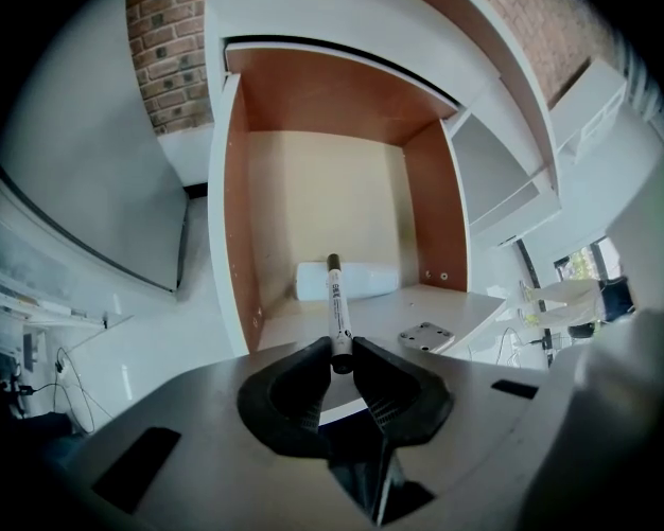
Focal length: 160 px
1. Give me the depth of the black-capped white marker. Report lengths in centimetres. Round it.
12
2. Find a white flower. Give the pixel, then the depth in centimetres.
no white flower visible
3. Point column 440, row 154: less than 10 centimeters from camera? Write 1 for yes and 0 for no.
0
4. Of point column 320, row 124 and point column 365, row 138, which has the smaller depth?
point column 320, row 124
